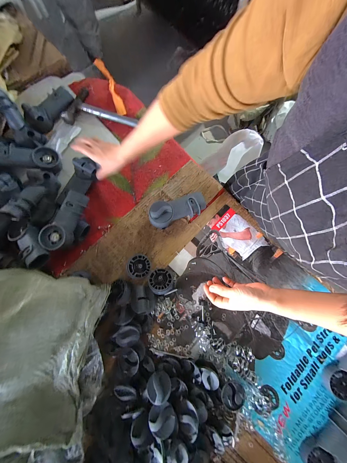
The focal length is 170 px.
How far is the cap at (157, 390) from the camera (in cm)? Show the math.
Edges: (159, 370), (159, 406)
Actual size ≈ 8.2 cm
Apparent size = 406 - 370 = 36 px
Distance = focal length · actual size / apparent size = 170 · 8.2 / 36 = 38.7 cm
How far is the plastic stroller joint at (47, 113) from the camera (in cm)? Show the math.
Edges: (25, 121), (74, 98)
Actual size ≈ 17.3 cm
Apparent size = √((74 - 25)² + (121 - 98)²) = 54 px
Distance = focal length · actual size / apparent size = 170 · 17.3 / 54 = 54.5 cm
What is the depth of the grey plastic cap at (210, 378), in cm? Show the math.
Edges: (209, 368), (209, 390)
Actual size ≈ 5.2 cm
Apparent size = 390 - 368 = 22 px
Distance = focal length · actual size / apparent size = 170 · 5.2 / 22 = 40.2 cm
